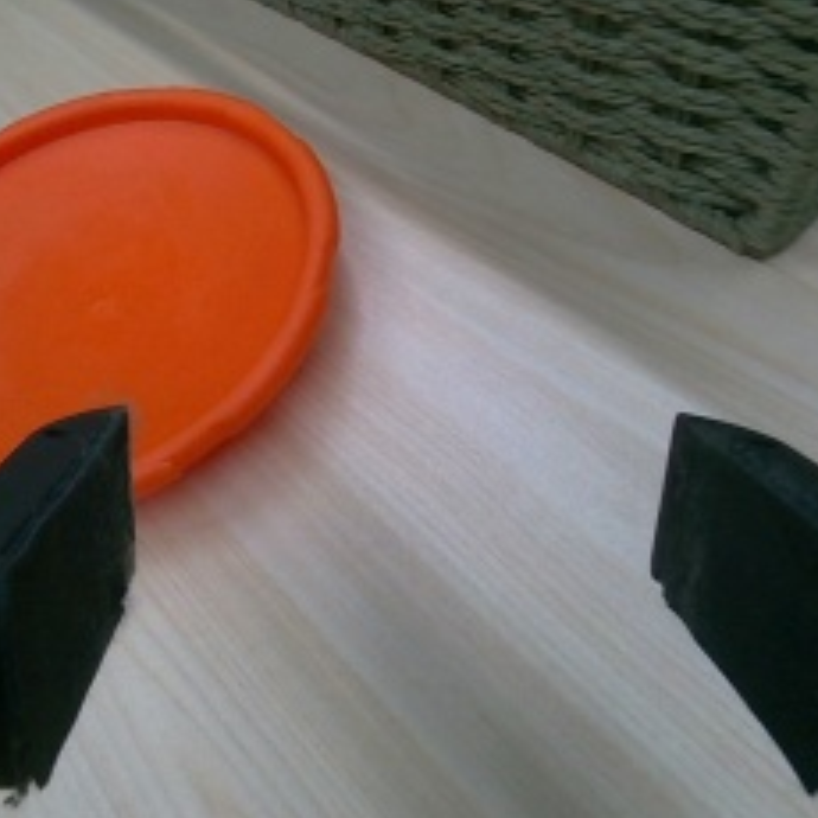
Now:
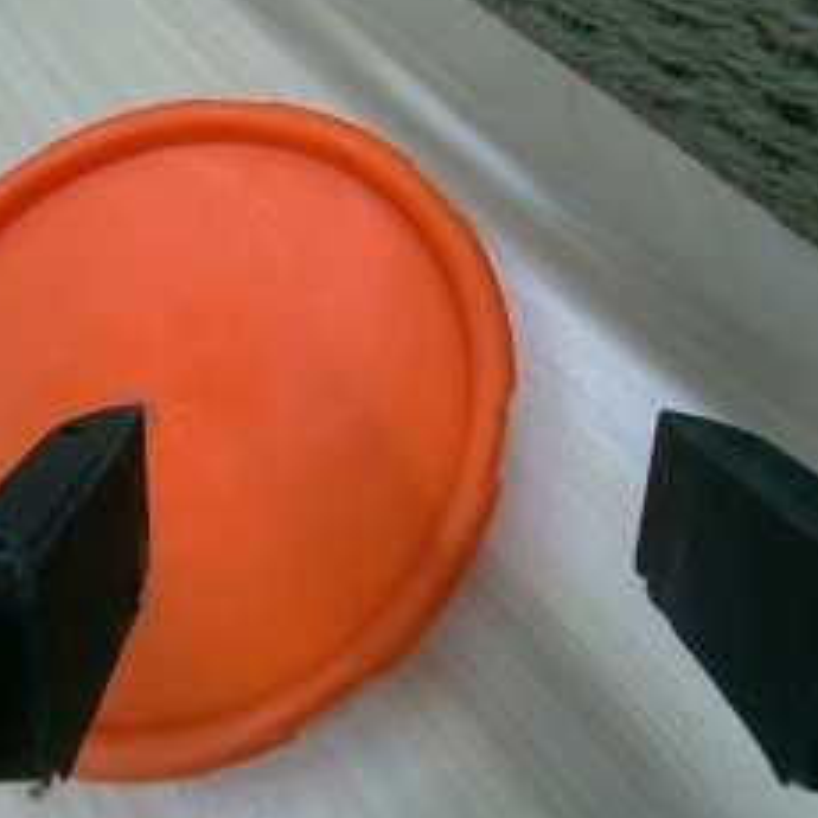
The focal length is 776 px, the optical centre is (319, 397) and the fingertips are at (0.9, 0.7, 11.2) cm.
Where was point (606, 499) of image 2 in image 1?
[431, 334]
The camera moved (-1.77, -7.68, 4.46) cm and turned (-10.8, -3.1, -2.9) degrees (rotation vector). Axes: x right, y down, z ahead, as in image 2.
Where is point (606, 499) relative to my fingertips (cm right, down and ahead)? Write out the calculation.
Match in image 1: (431, 334)
Lens distortion: small
Without the rotation = (431, 334) rotated by (10.8, 3.1, 2.9) degrees = (486, 189)
Shift in y = 189 − 499 = -310 px
Pixels from centre = 189 − 397 = -208 px
Depth = (focal length × move down − pixels from centre × move ahead) / shift = (776 × (-7.68) − (-208) × 4.46) / (-310) = (-5959.68 − (-927.68)) / (-310) = -5032 / (-310) = 16.2 cm
Right of the camera = (x − centre x) × depth / focal length = (606 − 319) × 16.2 / 776 = 6.0 cm
Down from the camera = (y − centre y) × depth / focal length = (499 − 397) × 16.2 / 776 = 2.1 cm
From the fingertips = (right, down, depth) − fingertips = (6.0, 2.1, 16.2) − (0.9, 0.7, 11.2) = (5.1, 1.4, 5.0) cm
Between the fingers? no
